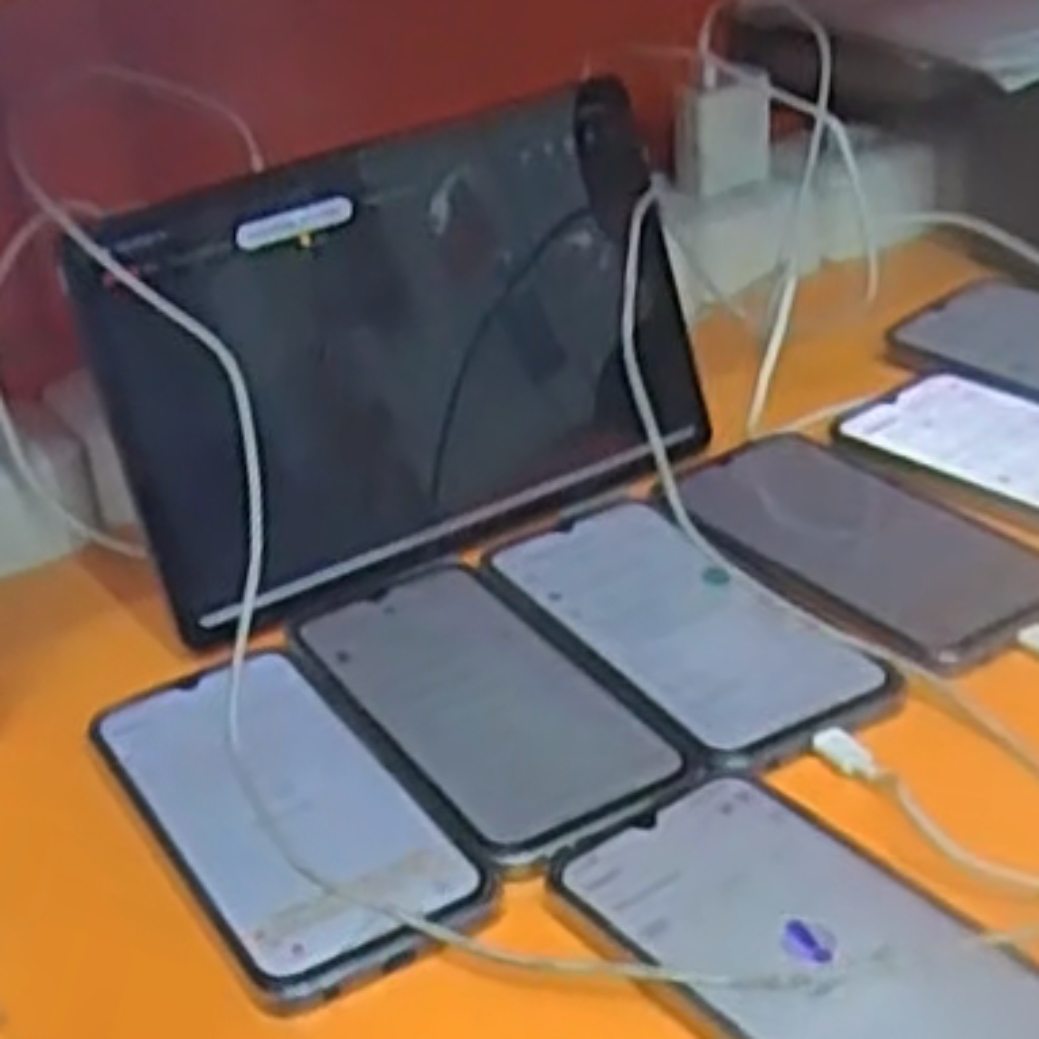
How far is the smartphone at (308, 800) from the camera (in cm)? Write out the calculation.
Edges: (202, 671), (398, 965)
Physical size parallel to the image plane: about 11.5 cm
Apparent size = sqrt((398 - 202)^2 + (965 - 671)^2) = 353 px
Focal length: about 1810 px
Distance from the camera = focal length * physical size / apparent size = 1810 * 11.5 / 353 = 59.0 cm
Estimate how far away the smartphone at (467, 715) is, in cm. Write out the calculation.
Edges: (388, 587), (607, 827)
Physical size parallel to the image plane: about 11.4 cm
Apparent size = sqrt((607 - 388)^2 + (827 - 587)^2) = 325 px
Distance from the camera = focal length * physical size / apparent size = 1810 * 11.4 / 325 = 63.5 cm
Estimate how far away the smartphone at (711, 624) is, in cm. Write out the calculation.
Edges: (488, 560), (896, 690)
Physical size parallel to the image plane: about 15.5 cm
Apparent size = sqrt((896 - 488)^2 + (690 - 560)^2) = 428 px
Distance from the camera = focal length * physical size / apparent size = 1810 * 15.5 / 428 = 65.5 cm
